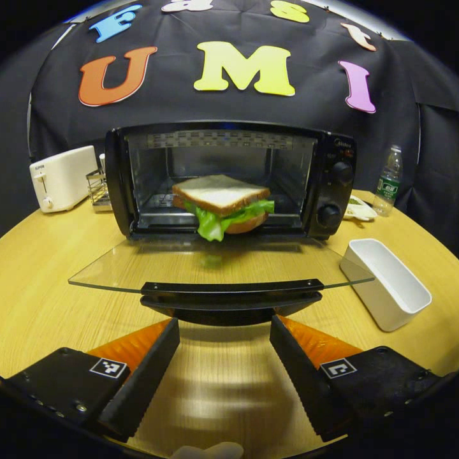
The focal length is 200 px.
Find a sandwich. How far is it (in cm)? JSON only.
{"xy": [226, 201], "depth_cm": 22.7}
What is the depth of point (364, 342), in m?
0.141
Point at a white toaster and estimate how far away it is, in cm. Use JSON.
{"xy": [59, 173], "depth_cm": 31.7}
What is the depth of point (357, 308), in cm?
18.1
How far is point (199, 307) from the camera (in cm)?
12.6
